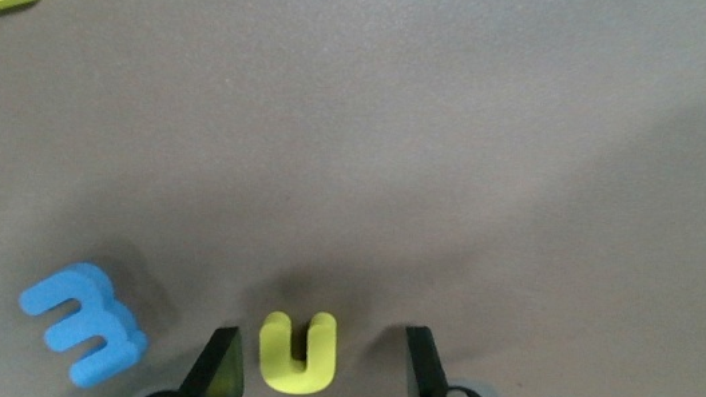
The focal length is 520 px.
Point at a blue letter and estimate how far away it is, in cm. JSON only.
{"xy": [82, 324], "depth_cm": 15.7}
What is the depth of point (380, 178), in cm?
15.7
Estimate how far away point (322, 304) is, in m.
0.165
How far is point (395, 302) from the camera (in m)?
0.165
